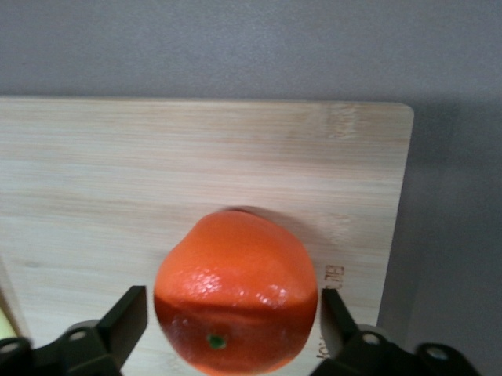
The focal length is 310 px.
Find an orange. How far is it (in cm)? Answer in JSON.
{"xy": [235, 294], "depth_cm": 11.7}
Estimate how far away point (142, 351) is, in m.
0.212
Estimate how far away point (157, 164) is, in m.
0.164
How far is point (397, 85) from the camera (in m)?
0.144
